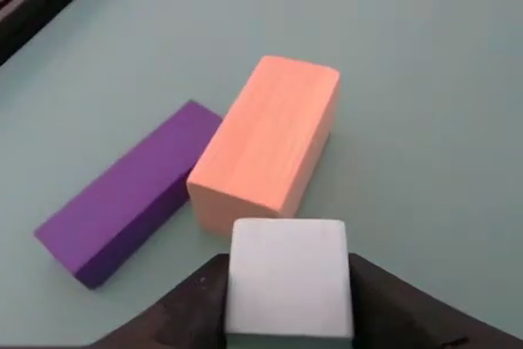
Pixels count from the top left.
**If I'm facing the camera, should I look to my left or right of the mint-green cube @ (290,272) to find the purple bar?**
right

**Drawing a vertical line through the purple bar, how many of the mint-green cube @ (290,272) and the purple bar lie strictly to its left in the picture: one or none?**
none

